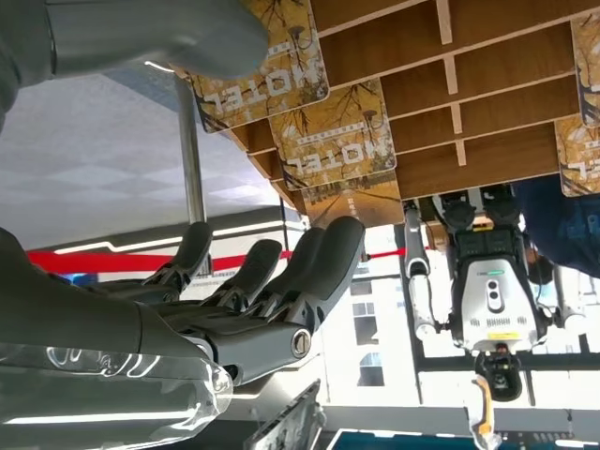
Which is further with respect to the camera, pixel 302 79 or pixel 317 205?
pixel 317 205

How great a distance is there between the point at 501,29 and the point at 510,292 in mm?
1892

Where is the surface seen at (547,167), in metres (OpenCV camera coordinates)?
(0.126, -0.029, 0.214)

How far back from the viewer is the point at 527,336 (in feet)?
5.91

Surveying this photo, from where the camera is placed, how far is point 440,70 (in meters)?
0.18

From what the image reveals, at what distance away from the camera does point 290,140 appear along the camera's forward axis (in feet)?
0.67

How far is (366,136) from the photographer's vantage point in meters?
0.19

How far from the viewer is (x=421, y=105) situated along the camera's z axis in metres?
0.18

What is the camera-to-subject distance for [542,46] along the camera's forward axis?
169 mm

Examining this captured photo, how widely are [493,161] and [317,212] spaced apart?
0.328 feet

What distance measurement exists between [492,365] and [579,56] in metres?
2.05

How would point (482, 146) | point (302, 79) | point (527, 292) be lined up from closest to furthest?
1. point (302, 79)
2. point (482, 146)
3. point (527, 292)

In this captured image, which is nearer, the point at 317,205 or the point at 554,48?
the point at 554,48

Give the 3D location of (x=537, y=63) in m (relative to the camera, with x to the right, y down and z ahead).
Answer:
(0.096, -0.066, 0.170)

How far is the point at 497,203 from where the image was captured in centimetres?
193.6

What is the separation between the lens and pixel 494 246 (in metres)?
1.88

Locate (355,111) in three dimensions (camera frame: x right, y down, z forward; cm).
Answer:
(2.6, -5.3, 19.0)

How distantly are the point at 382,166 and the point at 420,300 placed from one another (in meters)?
1.89

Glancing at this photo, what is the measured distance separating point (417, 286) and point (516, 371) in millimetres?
592

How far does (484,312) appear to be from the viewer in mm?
1822

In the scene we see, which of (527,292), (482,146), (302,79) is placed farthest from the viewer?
(527,292)

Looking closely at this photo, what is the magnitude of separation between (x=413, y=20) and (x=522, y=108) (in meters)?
0.07

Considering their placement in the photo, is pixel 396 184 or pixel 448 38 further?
pixel 396 184
